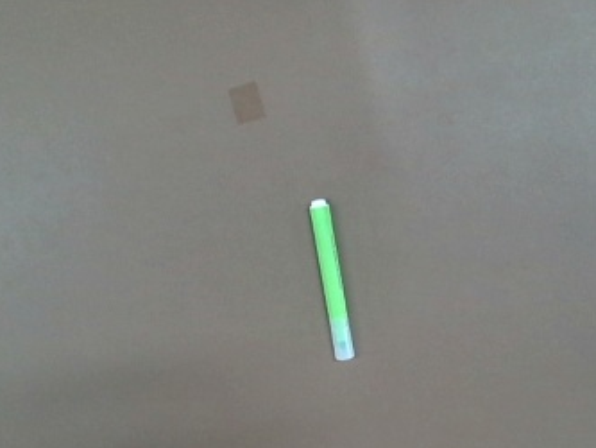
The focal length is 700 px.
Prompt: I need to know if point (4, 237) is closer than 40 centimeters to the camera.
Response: No

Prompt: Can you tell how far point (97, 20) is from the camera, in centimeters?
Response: Around 58.0 centimeters

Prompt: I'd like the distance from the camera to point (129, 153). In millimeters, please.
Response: Around 580 millimeters

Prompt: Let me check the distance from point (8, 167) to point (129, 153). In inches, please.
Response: Around 4.1 inches

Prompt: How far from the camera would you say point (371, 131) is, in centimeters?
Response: Around 56.8 centimeters

